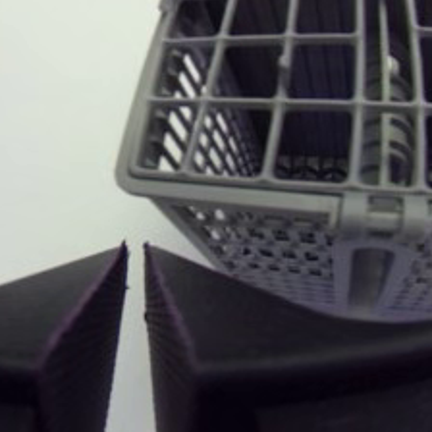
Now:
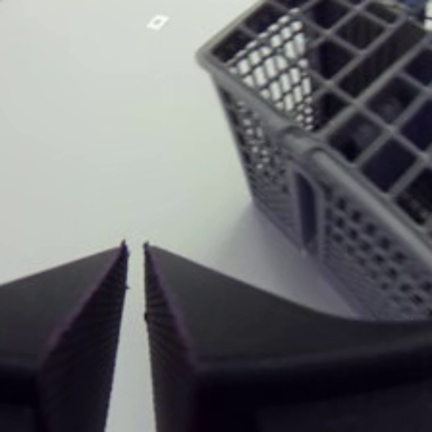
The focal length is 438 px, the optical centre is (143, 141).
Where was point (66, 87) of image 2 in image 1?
[72, 60]
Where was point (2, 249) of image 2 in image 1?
[1, 245]
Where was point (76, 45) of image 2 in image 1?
[82, 13]
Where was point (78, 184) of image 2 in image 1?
[84, 168]
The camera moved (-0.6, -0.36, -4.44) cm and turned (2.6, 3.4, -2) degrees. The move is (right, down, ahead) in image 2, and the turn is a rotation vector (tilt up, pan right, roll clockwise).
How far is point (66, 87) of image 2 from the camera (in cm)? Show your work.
Same point in image 1: (72, 60)
Lens distortion: small
Corrected for the turn = (72, 60) rotated by (-2.6, -3.4, 2) degrees = (48, 77)
Parallax in x = 48 − 66 = -18 px
Pixels from centre = 48 − 143 = -95 px
Depth = (focal length × move right − pixels from centre × move ahead) / parallax = (438 × (-0.6) − (-95) × (-4.44)) / (-18) = (-262.8 − 421.8) / (-18) = -684.6 / (-18) = 38.0 cm
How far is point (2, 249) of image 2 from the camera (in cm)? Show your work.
Same point in image 1: (1, 245)
Lens distortion: too large to triangulate
Estimated depth ≈ 29.8 cm
